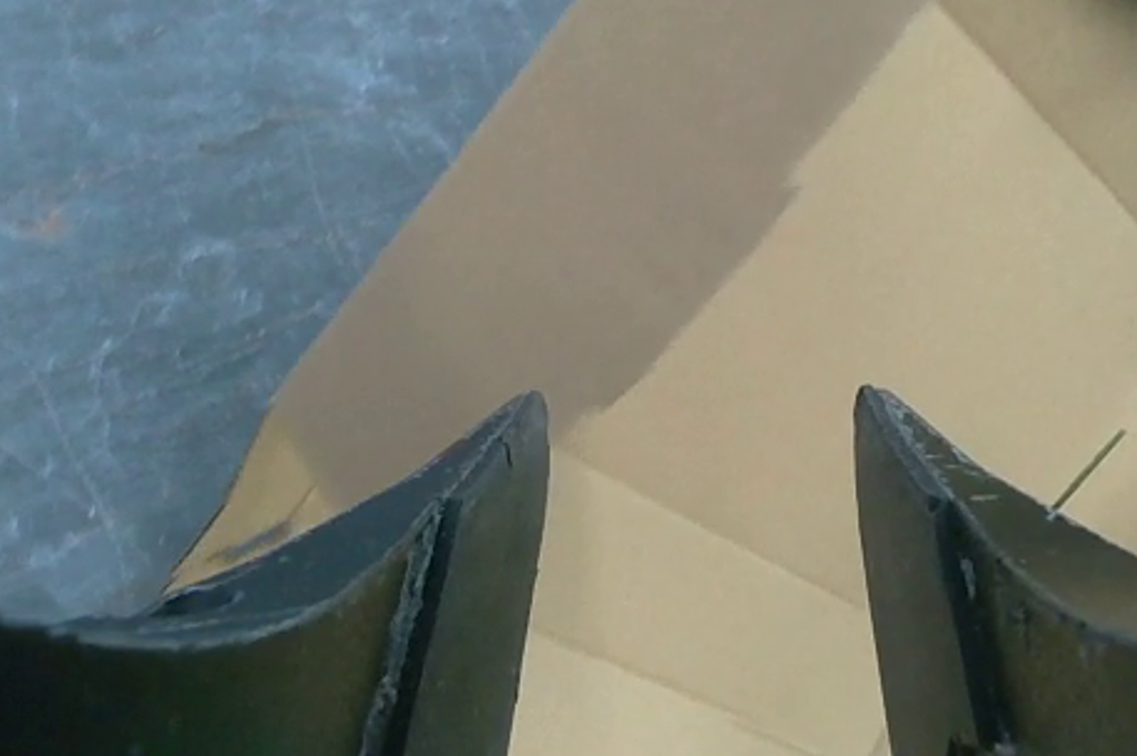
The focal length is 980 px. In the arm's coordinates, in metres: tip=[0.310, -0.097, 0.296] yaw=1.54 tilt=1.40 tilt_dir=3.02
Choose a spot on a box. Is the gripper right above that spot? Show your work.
Box: at (896, 237)
Going straight down, the gripper lands at: (337, 665)
Offset right in the image ≈ 0.111 m
Offset up in the image ≈ 0.107 m
Image right, in the arm's axes = (cos(yaw), sin(yaw)) = (cos(1.54), sin(1.54)) = (0.031, 1.000)
Image up, in the arm's axes = (-sin(yaw), cos(yaw)) = (-1.000, 0.031)
Move = offset right × image right + offset up × image up = 0.111 × (0.031, 1.000) + 0.107 × (-1.000, 0.031) = (-0.104, 0.114) m
Goal = tip + move = (0.310, -0.097) + (-0.104, 0.114) = (0.206, 0.017) m
Length of the move = √((-0.104)² + 0.114²) = 0.154 m
Lined up (within 0.02 m)? 0.154 ≥ 0.02, so no
